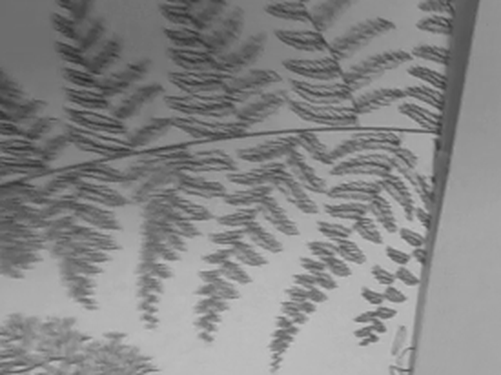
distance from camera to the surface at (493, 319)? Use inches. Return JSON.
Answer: {"answer_in": 7}
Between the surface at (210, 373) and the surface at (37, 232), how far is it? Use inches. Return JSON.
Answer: {"answer_in": 2}
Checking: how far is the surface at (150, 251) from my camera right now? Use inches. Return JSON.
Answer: {"answer_in": 5}
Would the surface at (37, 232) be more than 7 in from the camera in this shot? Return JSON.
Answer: {"answer": false}
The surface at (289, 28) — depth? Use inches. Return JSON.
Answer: {"answer_in": 5}
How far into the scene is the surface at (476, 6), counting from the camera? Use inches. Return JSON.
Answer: {"answer_in": 6}
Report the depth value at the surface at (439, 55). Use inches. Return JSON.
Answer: {"answer_in": 6}
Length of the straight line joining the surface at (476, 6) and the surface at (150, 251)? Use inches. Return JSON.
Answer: {"answer_in": 3}
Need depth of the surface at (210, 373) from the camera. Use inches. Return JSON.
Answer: {"answer_in": 6}
